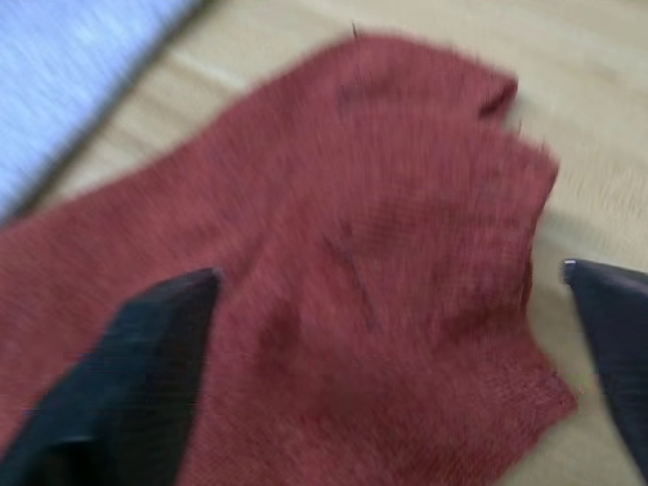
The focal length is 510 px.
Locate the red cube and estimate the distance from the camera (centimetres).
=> Red cube not found.
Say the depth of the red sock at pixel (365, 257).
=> Approx. 13.2 cm.
